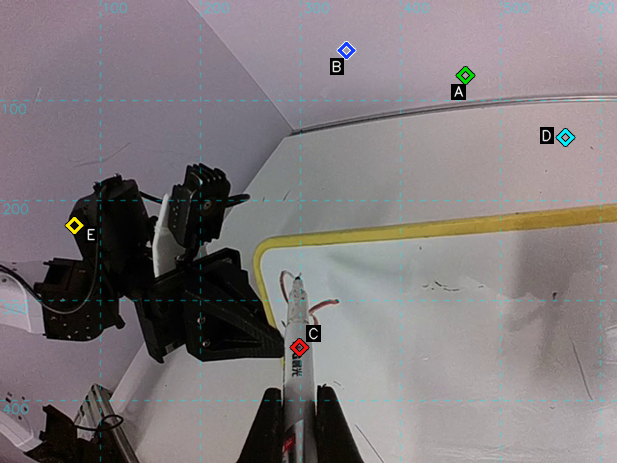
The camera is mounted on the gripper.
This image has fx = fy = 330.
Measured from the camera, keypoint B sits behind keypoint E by 12.3 inches.
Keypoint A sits 18.5 inches from the camera.
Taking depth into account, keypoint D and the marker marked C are 16.9 inches apart.
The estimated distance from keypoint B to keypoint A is 8.8 inches.
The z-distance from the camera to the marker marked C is 4.3 inches.
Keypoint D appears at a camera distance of 12.6 inches.
